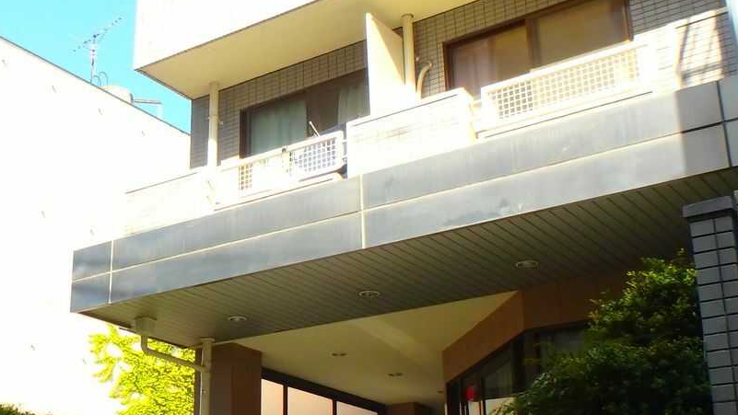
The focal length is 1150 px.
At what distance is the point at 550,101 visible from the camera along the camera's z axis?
1186cm

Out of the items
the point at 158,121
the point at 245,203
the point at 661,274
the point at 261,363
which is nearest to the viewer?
the point at 661,274

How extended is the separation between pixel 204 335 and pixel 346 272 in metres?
3.23

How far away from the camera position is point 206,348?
14.9 metres

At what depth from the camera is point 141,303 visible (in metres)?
13.4

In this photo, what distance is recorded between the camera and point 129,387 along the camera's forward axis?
76.5ft

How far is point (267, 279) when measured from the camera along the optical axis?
12523mm

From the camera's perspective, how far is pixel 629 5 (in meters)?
12.4

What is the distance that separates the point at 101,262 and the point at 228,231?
2.01m

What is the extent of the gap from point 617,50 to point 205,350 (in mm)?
6663

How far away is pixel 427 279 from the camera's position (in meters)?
12.3

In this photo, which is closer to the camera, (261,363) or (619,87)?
(619,87)

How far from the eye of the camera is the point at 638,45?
1108cm

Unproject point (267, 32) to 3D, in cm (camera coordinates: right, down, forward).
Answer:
(-125, -214, 1410)

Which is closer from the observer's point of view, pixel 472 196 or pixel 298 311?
pixel 472 196

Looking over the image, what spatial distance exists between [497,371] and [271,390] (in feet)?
13.6

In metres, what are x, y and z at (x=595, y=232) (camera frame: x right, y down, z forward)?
(2.05, 0.24, 10.93)

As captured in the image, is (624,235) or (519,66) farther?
(519,66)

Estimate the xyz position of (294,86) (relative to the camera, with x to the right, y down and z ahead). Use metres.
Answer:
(-0.98, -1.56, 14.87)

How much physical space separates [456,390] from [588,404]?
345 inches

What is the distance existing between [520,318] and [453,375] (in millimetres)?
2709

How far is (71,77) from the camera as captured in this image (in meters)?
29.2

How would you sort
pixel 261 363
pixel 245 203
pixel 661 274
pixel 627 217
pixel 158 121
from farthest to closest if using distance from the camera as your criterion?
pixel 158 121 > pixel 261 363 > pixel 245 203 > pixel 627 217 > pixel 661 274
